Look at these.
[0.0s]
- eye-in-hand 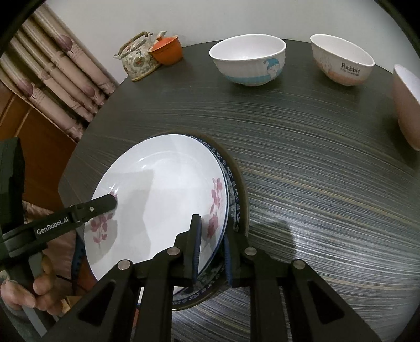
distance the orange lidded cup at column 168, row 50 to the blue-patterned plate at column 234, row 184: 39.8 cm.
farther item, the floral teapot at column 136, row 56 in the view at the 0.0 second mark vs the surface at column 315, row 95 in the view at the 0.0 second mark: The floral teapot at column 136, row 56 in the view at the 0.0 second mark.
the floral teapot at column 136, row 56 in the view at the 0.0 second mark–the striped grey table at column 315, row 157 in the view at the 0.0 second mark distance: 49.0 cm.
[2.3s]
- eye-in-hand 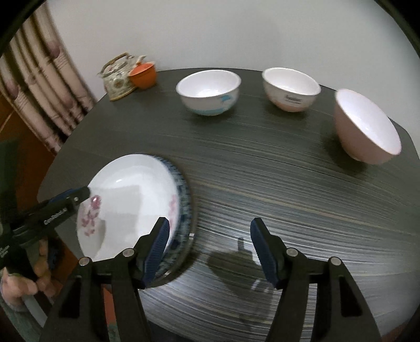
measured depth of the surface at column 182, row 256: 16.8 cm.
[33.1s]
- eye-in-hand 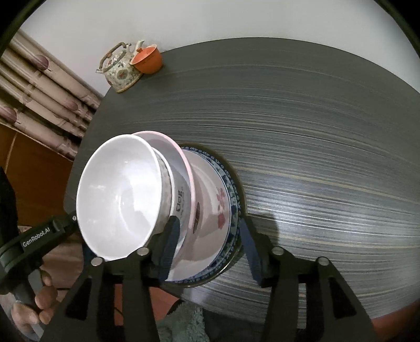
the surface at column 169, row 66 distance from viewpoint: 36.3 cm.
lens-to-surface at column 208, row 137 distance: 24.9 cm.
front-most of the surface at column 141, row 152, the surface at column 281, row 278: The surface at column 281, row 278.
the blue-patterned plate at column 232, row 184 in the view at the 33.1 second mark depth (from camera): 19.5 cm.
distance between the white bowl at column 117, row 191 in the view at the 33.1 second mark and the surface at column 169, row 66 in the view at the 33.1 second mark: 37.9 cm.
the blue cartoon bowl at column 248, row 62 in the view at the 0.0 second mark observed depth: 15.6 cm.
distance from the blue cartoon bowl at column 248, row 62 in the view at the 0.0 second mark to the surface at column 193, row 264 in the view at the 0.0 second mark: 20.8 cm.
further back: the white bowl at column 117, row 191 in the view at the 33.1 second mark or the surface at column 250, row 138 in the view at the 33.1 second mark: The surface at column 250, row 138 in the view at the 33.1 second mark.
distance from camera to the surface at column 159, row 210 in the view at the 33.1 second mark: 11.4 cm.
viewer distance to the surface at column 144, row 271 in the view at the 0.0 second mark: 6.7 cm.
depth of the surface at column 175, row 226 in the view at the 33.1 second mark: 10.8 cm.
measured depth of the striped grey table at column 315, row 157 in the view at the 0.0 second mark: 14.6 cm.
